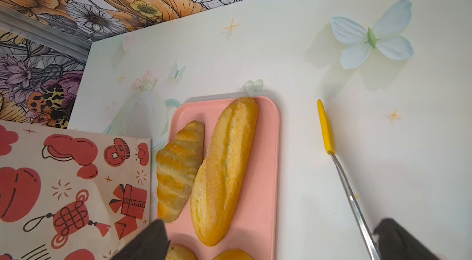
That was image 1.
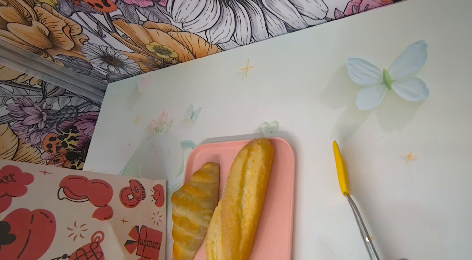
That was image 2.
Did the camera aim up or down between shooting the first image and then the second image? up
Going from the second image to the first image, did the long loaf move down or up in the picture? up
